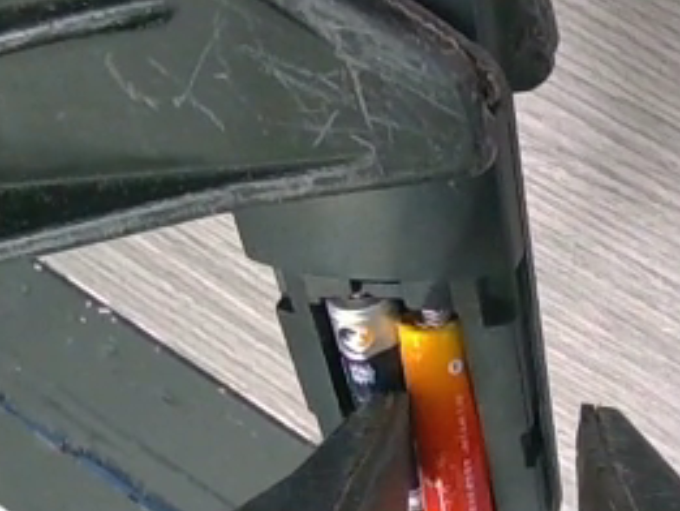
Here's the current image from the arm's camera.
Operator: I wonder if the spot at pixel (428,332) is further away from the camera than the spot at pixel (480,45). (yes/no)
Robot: Yes.
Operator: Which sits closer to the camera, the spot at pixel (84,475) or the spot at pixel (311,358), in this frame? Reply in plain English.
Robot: Of the spot at pixel (84,475) and the spot at pixel (311,358), nearest the camera position is the spot at pixel (311,358).
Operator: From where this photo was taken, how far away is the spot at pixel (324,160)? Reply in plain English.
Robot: The range from the camera to the spot at pixel (324,160) is 11.3 centimetres.
